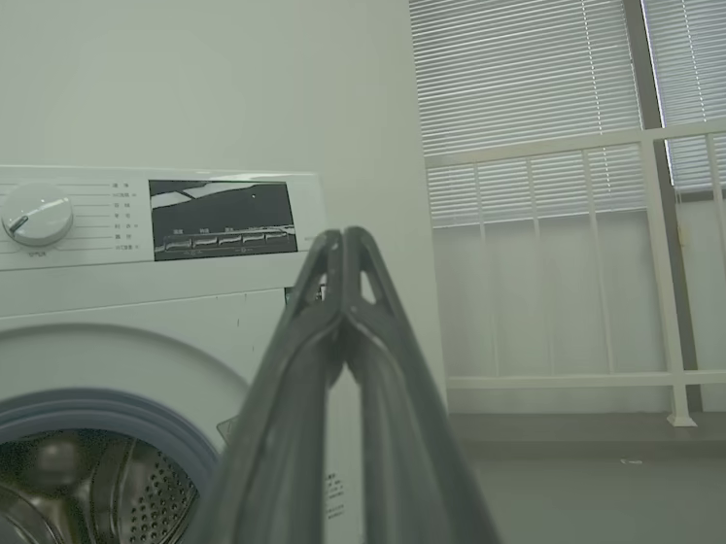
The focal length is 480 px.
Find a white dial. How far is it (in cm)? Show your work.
Position in the image: (33, 207)
Edges: (36, 184), (36, 245)
Size in the image = 245 - 184 = 61 px
Actual size ≈ 5.5 cm
Depth = focal length · actual size / size in the image = 480 · 5.5 / 61 = 43.3 cm
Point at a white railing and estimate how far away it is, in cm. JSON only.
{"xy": [673, 377], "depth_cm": 177.0}
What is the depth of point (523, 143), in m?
1.96
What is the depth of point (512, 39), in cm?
196.8
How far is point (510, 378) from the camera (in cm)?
194.3
